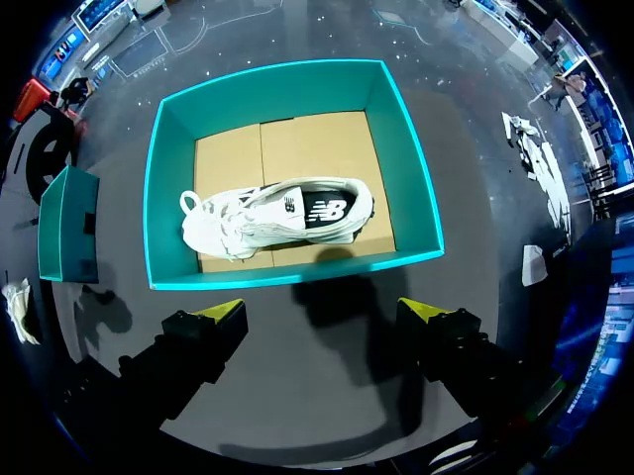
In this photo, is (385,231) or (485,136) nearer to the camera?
(385,231)

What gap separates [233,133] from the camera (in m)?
0.360

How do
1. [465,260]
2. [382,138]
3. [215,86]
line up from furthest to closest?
[465,260], [382,138], [215,86]

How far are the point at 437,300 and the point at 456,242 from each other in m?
0.121

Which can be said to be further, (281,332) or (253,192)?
(281,332)

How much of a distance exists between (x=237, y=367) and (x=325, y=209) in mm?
339

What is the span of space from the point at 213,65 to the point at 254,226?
0.525m

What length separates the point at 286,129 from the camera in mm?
365

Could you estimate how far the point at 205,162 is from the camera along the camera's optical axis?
13.81 inches

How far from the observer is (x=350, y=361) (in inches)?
12.82

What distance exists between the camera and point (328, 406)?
31.0 centimetres

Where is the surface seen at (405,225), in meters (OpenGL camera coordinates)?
(0.126, 0.004, -0.299)

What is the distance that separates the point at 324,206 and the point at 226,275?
173 millimetres

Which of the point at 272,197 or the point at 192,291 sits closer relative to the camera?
the point at 272,197

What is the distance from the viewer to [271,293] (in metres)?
0.336

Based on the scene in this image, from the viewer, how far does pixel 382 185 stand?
36.2 cm

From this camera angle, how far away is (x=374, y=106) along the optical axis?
320 mm

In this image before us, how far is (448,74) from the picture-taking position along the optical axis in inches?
16.86

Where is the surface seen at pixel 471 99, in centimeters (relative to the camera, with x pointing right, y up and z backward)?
(44.6, 38.4, -42.0)

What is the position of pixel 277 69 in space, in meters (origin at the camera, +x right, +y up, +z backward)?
(-0.065, 0.235, -0.243)

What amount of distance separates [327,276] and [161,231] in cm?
23.9

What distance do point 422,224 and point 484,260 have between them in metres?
0.270

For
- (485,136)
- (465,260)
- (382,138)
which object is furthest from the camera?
(485,136)
